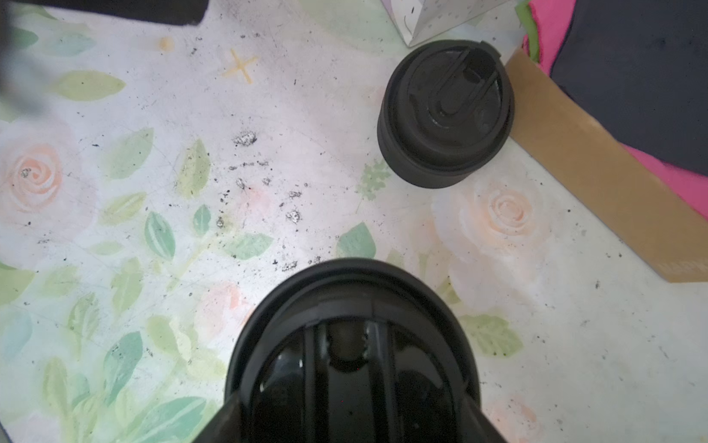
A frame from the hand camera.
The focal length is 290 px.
What's the z-distance of the spot at [688, 191] from the camera?
(a) 30.2 centimeters
(b) 19.9 centimeters
b
I need the actual distance from the spot at [100, 316] to the spot at [63, 216], not the on-screen one.
(a) 3.7 centimeters
(b) 1.9 centimeters
(c) 7.5 centimeters
c
How far into the scene is the spot at [548, 305], counting from the camera?
(a) 22.0 centimeters
(b) 15.3 centimeters
(c) 45.2 centimeters
(d) 31.5 centimeters
a
the depth at the spot at [286, 256]?
(a) 21.4 centimeters
(b) 15.2 centimeters
(c) 10.8 centimeters
(d) 7.7 centimeters
a
